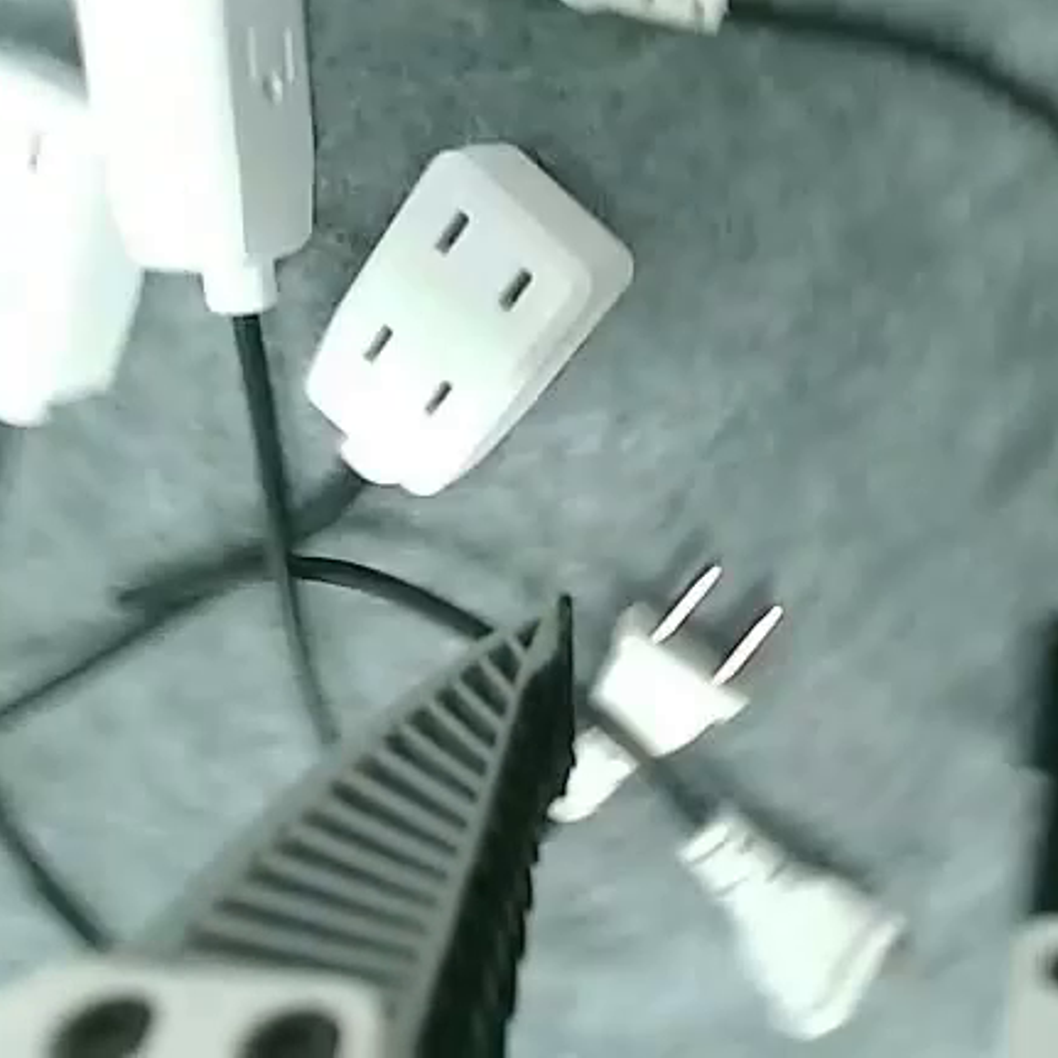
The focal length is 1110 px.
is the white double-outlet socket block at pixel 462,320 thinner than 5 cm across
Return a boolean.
True
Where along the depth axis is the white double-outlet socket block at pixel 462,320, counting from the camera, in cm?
Its depth is about 15.1 cm.
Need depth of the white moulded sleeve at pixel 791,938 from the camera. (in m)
I'd say 0.191 m.
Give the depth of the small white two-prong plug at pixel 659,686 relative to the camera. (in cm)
It's about 17.7 cm away.
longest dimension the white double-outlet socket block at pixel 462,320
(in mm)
Roughly 51 mm.
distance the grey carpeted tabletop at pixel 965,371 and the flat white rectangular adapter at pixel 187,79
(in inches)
Close to 4.4 in.
